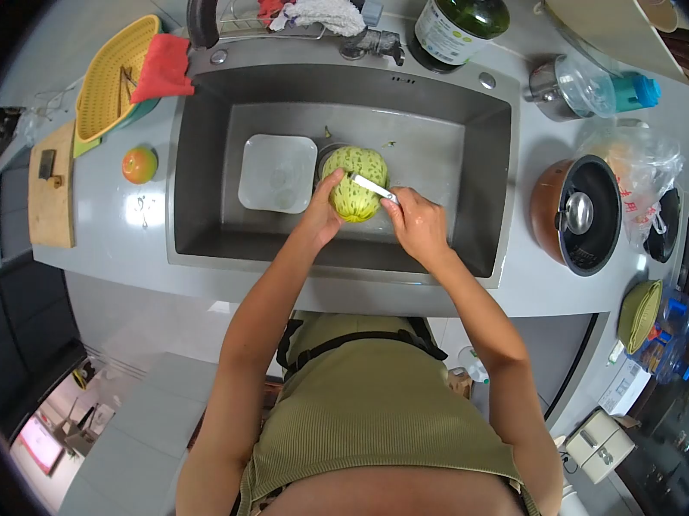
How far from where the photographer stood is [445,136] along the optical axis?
578 mm

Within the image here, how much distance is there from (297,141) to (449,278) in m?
0.447

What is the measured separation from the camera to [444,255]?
0.361 m

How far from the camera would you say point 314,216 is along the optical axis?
393 millimetres

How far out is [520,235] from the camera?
1.412ft

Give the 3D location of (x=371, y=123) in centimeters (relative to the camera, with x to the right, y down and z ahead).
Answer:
(6.1, -32.8, 58.1)

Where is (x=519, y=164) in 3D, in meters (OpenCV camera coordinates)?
(0.331, -0.184, 0.403)

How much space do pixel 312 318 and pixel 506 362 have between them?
0.342 metres

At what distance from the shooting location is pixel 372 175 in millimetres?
384

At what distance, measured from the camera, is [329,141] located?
59.0 centimetres

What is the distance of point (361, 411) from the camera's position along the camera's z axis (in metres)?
0.212

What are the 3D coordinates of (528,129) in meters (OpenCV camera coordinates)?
(0.355, -0.256, 0.381)

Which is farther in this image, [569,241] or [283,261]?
[569,241]

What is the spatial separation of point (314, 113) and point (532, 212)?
1.748ft

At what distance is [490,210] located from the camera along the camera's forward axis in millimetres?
473

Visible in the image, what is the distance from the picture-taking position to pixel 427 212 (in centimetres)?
34.7

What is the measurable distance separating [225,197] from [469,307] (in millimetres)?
586

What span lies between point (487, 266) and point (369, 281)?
0.242 m

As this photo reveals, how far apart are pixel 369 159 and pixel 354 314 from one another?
0.856 feet
